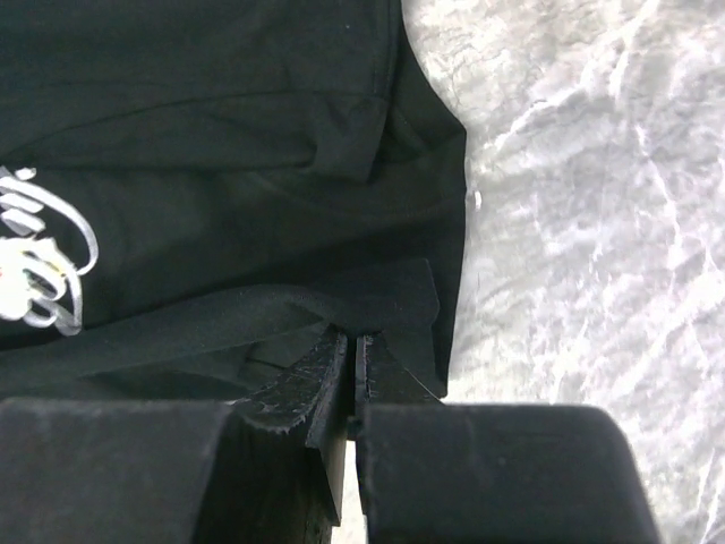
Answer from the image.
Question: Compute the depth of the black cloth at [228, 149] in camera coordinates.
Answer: It's 22.4 cm away.

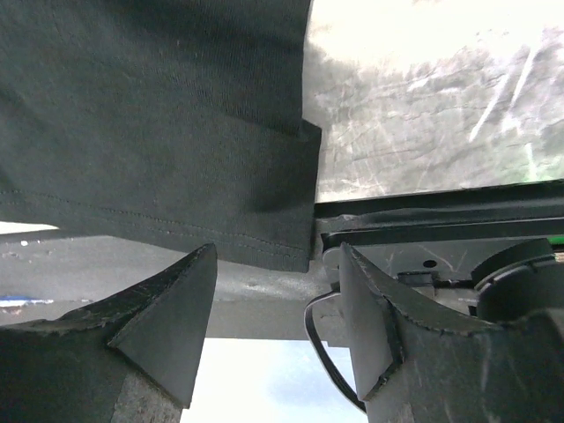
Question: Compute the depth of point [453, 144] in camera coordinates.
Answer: It's 12.9 cm away.

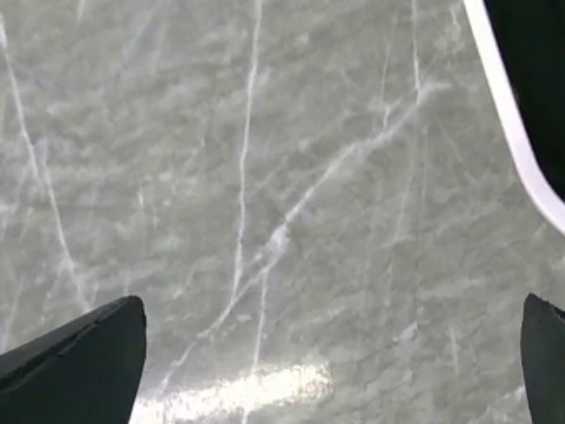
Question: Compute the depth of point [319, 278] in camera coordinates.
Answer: It's 41.4 cm away.

